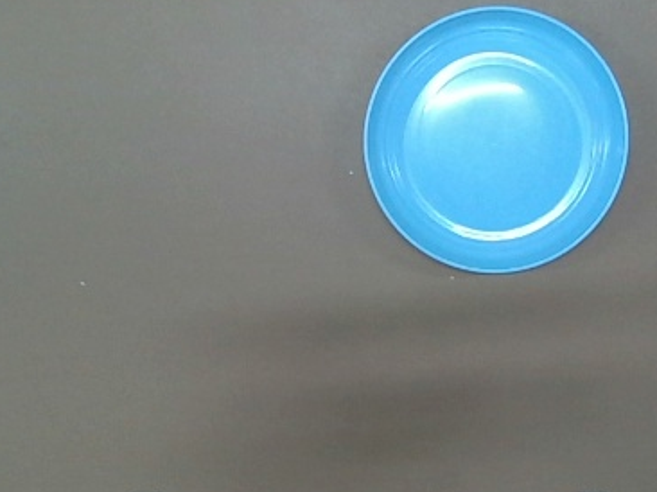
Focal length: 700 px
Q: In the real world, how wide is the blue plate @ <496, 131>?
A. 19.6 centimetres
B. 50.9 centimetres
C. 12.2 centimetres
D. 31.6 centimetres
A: A
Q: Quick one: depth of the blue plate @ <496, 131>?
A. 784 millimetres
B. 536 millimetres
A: B
